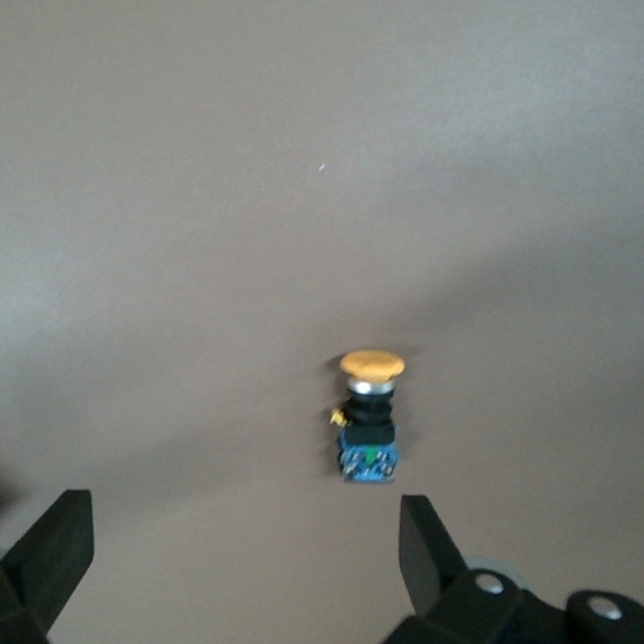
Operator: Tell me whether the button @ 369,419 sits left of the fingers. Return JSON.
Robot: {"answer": false}
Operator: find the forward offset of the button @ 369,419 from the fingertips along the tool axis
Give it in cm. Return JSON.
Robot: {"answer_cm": 15.9}
